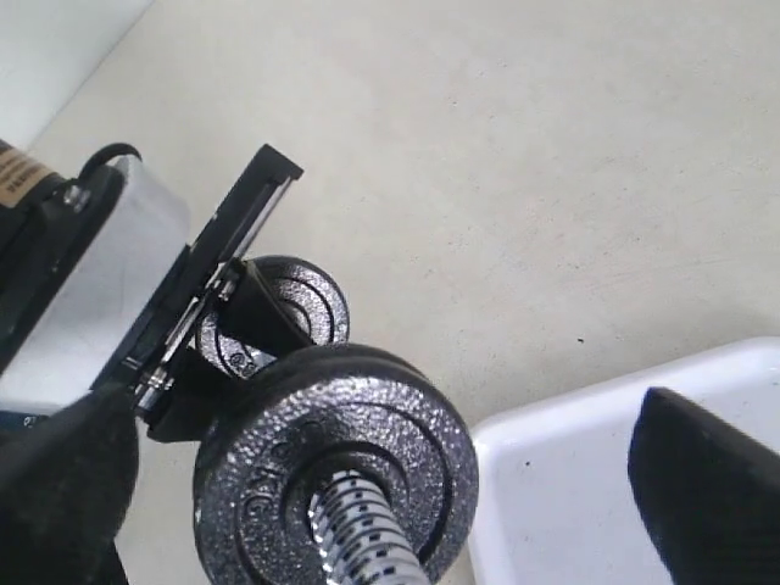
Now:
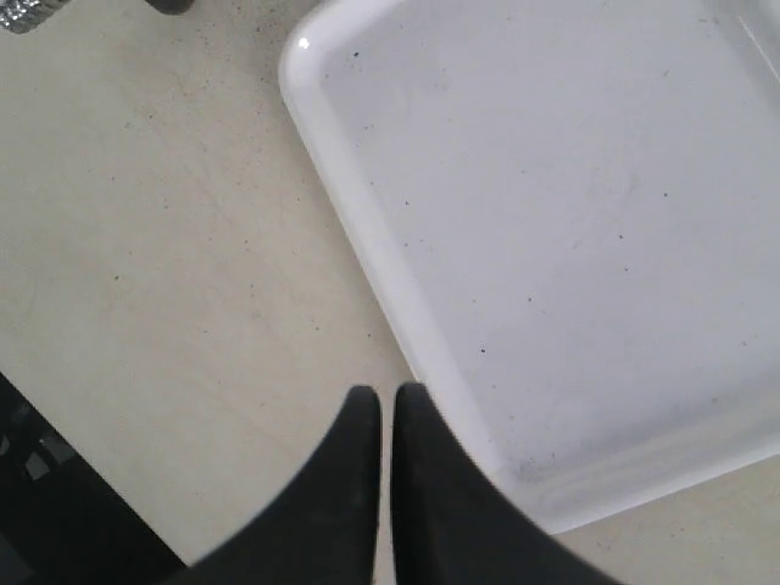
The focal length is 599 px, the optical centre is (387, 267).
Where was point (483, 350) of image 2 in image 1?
out of view
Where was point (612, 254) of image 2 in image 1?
out of view
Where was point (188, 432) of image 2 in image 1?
out of view
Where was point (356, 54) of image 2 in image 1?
[527, 463]
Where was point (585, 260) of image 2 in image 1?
out of view
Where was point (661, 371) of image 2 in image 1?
out of view
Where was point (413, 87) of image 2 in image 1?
[579, 514]
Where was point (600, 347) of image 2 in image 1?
out of view
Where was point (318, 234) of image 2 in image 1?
out of view
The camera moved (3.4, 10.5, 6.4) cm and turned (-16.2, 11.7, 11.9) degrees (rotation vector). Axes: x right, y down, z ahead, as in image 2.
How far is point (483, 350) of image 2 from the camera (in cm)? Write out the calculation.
Match in image 1: out of view, so can't triangulate
Estimated depth ≈ 27.3 cm
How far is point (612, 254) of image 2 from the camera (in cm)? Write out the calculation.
Match in image 1: out of view, so can't triangulate
Estimated depth ≈ 25.6 cm
